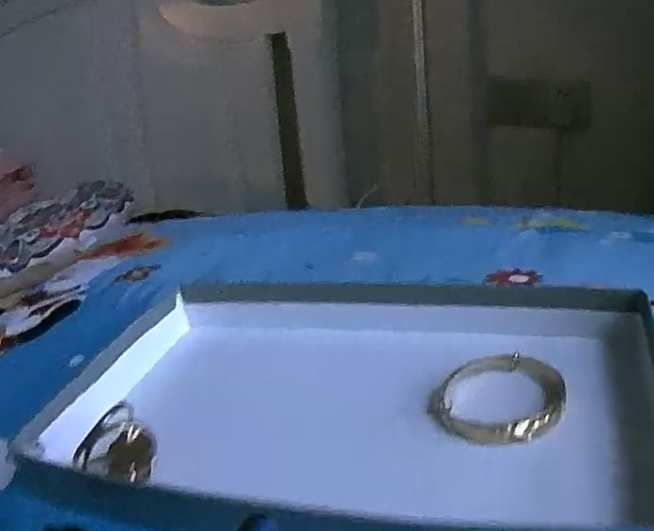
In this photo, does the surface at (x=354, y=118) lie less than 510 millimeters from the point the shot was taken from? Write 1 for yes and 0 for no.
0

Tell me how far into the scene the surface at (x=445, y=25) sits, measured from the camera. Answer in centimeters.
94.0 centimeters.

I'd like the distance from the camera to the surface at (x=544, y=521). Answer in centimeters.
19.1 centimeters.

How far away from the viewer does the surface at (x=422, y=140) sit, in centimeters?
100.2 centimeters.

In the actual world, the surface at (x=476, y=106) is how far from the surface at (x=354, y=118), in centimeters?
22.2 centimeters.

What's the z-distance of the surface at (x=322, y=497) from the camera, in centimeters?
22.7 centimeters.

